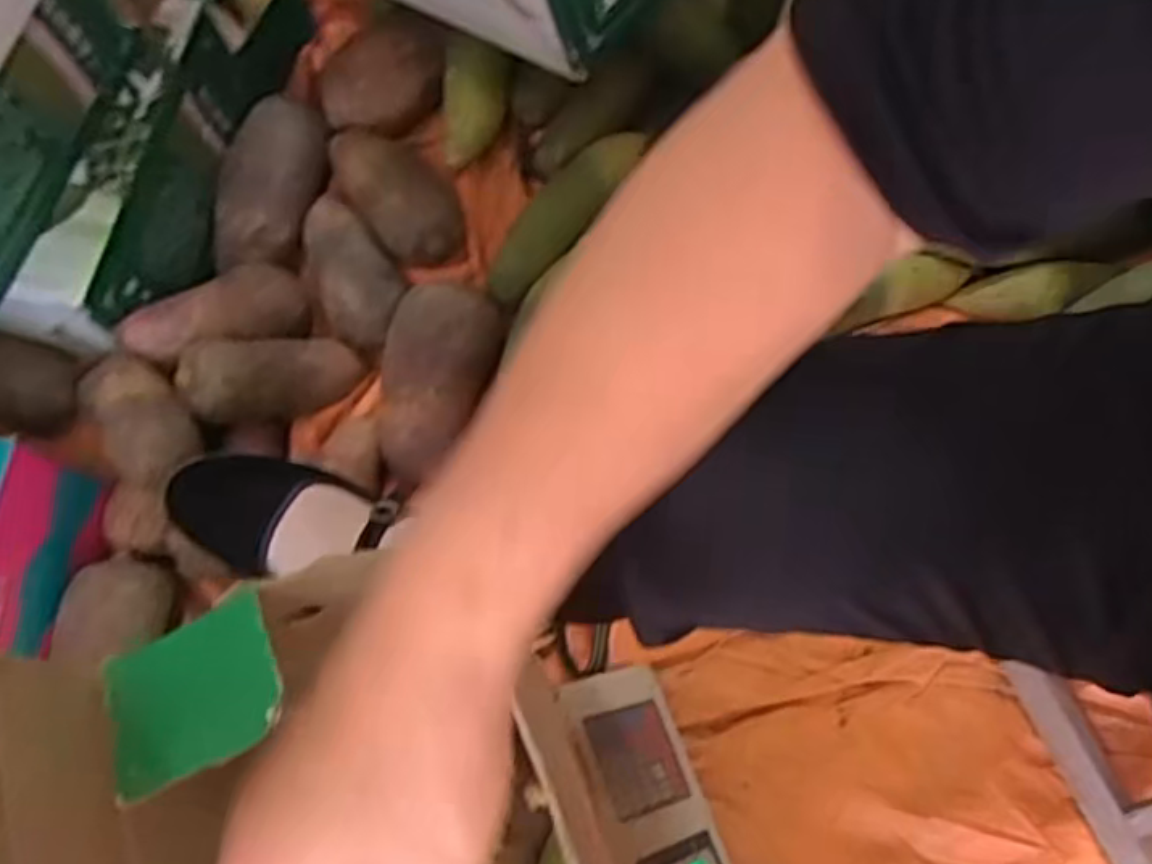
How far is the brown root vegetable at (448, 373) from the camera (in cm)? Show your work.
Opposite edges: (472, 287), (401, 487)
Real size ≈ 17.1 cm
Apparent size = √((472 - 401)² + (487 - 287)²) = 212 px
Focal length ≈ 910 px
Distance from the camera = focal length × real size / apparent size = 910 × 17.1 / 212 = 73.4 cm
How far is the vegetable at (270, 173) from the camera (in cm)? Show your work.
Opposite edges: (276, 94), (225, 272)
Real size ≈ 15.8 cm
Apparent size = √((276 - 225)² + (272 - 94)²) = 185 px
Distance from the camera = focal length × real size / apparent size = 910 × 15.8 / 185 = 77.7 cm
